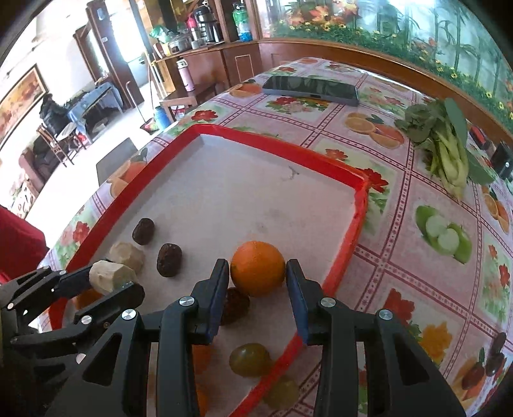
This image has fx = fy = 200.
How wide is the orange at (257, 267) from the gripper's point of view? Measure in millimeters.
32 mm
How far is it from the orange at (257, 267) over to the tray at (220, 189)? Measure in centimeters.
10 cm
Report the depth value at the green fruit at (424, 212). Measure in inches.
5 in
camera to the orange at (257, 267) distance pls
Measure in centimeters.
11 cm
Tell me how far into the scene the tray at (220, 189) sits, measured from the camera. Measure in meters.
0.19 m
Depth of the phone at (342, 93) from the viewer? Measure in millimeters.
258 mm
